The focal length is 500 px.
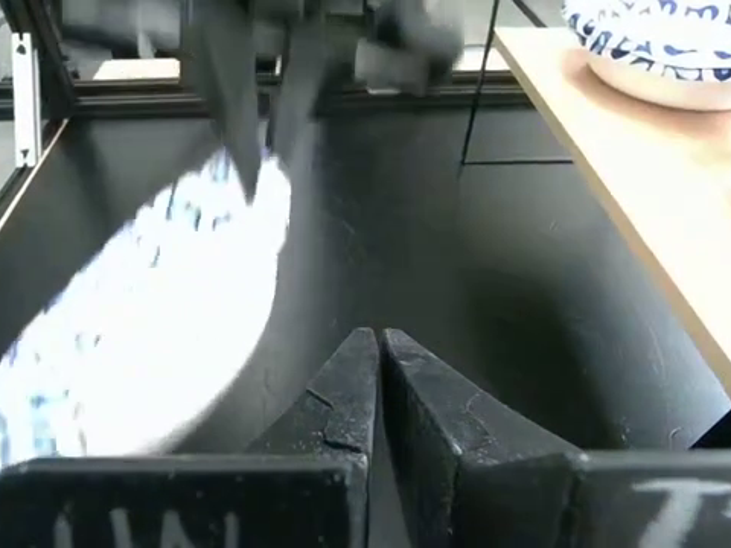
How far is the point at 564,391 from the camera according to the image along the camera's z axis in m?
0.359

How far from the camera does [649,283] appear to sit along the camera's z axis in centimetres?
44.6

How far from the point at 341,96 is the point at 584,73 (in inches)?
13.99

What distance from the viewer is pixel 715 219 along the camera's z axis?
0.853 feet

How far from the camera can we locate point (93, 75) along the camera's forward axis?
709 mm

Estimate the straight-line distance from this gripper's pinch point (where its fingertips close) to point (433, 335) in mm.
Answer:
290

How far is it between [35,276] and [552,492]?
1.612 feet

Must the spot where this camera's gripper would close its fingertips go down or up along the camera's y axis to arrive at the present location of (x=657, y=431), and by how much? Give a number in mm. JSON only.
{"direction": "down", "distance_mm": 87}

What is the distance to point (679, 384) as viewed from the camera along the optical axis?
36.8 cm

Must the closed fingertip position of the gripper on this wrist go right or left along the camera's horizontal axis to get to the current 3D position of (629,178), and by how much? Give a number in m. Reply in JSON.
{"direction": "right", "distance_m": 0.143}

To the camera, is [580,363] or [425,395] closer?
[425,395]

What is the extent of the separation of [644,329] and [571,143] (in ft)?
0.580

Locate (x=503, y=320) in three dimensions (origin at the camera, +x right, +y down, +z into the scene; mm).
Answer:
(111, 38, 408)

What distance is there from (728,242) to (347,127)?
47.2 centimetres

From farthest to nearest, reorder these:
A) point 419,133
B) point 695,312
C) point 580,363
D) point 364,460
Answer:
point 419,133 > point 580,363 > point 695,312 > point 364,460

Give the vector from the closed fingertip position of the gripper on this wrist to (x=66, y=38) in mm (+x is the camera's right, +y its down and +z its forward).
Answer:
(-140, -124, 104)

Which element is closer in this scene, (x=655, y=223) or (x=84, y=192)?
(x=655, y=223)

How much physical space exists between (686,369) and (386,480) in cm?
24.5

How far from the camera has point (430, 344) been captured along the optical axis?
0.387m

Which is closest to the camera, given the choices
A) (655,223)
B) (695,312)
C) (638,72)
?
(695,312)

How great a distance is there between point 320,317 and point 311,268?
60mm

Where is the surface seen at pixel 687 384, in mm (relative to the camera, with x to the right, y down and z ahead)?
(234, 80, 368)

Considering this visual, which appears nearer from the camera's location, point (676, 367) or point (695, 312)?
point (695, 312)

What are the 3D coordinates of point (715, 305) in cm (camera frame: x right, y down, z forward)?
(15.0, 1.3, 21.8)

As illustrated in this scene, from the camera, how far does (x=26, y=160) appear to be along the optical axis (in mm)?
550

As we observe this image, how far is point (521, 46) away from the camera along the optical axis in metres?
0.448

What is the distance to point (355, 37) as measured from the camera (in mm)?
225
